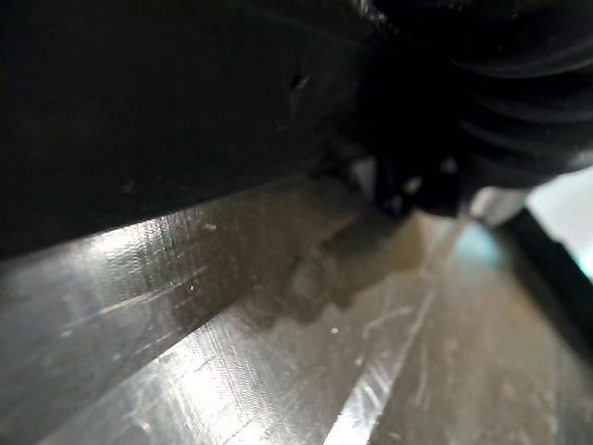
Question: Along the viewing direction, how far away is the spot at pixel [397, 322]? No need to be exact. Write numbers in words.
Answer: ten centimetres

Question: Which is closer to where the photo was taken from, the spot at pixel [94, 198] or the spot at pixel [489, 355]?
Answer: the spot at pixel [94, 198]

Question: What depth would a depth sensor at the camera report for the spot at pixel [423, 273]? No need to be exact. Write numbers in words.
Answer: fourteen centimetres

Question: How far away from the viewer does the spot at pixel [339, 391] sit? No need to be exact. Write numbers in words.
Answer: eight centimetres

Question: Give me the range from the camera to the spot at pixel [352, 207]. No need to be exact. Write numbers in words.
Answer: twelve centimetres

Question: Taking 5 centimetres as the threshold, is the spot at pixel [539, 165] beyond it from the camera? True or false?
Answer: true

